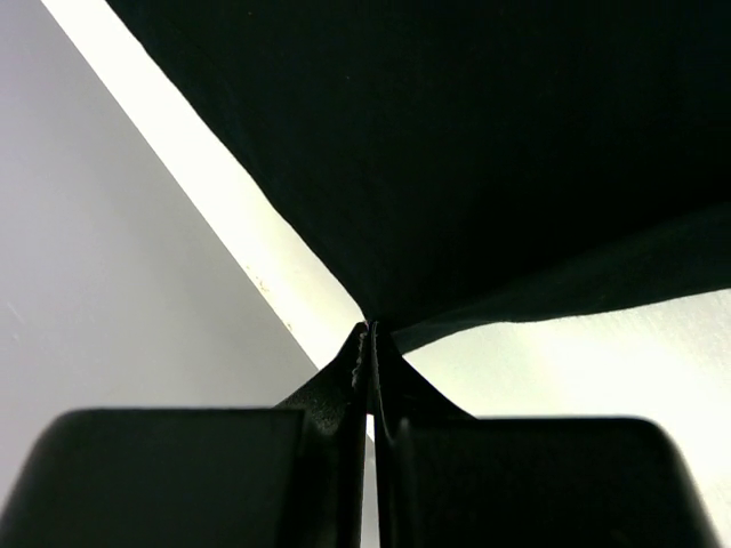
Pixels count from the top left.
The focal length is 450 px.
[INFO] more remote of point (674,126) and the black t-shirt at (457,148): The black t-shirt at (457,148).
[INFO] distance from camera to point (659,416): 18 centimeters.
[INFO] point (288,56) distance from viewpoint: 18 centimeters.
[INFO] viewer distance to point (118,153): 30 centimeters.
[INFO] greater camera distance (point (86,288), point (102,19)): Point (86,288).
